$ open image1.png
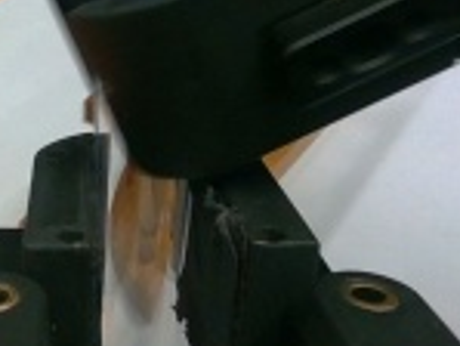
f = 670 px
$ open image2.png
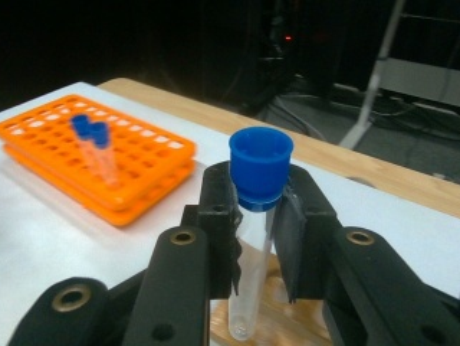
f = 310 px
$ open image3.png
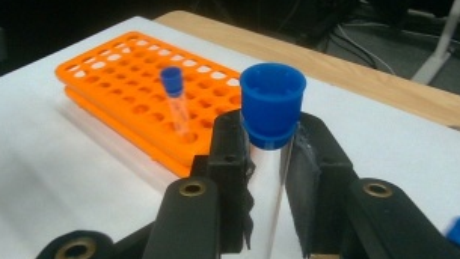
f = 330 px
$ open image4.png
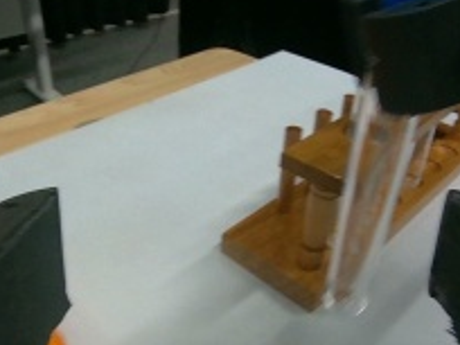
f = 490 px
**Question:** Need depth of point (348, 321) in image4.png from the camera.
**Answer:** 25.8 cm

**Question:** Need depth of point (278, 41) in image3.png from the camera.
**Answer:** 54.1 cm

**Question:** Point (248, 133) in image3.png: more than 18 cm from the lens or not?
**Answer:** no

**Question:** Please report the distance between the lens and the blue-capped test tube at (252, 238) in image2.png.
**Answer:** 8.8 cm

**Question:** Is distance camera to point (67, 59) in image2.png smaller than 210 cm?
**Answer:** yes

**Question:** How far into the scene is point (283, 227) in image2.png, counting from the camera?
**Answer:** 8.4 cm

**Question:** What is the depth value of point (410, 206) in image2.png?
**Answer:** 35.5 cm

